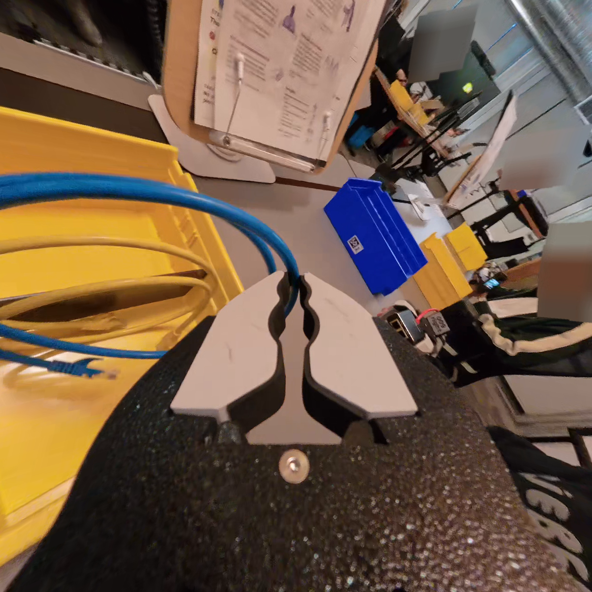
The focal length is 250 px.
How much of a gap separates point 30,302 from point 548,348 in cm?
144.5

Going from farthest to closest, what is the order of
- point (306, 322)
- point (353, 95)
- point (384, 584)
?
point (353, 95) → point (306, 322) → point (384, 584)

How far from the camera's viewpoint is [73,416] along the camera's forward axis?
21.8cm

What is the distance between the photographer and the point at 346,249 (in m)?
0.655

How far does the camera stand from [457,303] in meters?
0.462

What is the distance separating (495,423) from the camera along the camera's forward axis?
2.807 metres

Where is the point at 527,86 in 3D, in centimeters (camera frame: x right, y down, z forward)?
(463.6, -419.2, 497.0)

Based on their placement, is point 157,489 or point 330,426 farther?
point 330,426

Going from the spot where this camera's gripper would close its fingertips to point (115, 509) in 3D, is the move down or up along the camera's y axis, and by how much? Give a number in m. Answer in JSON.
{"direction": "down", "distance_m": 0.048}

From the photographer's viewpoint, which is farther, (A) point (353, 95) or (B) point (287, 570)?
(A) point (353, 95)

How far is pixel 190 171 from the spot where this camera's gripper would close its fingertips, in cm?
37.8

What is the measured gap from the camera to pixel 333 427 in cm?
7.3

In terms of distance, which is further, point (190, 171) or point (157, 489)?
point (190, 171)

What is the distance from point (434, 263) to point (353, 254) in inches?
14.65

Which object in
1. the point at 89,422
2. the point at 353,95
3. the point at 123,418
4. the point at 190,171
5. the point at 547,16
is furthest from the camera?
the point at 547,16

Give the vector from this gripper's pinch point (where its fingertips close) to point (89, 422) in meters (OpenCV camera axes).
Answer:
(-0.185, 0.124, 0.079)

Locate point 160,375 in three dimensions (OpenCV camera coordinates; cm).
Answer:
(-3.9, 2.3, 7.2)

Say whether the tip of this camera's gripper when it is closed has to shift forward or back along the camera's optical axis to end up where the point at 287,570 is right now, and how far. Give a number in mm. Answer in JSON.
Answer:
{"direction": "back", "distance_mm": 106}

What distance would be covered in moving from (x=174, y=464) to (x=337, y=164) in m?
0.951

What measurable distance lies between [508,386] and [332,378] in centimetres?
478.7

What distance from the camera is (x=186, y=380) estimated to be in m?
0.070

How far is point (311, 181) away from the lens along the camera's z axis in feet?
2.245

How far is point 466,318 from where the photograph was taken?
453mm

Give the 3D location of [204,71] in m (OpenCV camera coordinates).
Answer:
(-0.107, -0.262, 0.290)

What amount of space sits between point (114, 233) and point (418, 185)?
1796mm

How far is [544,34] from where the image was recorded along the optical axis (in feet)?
14.200
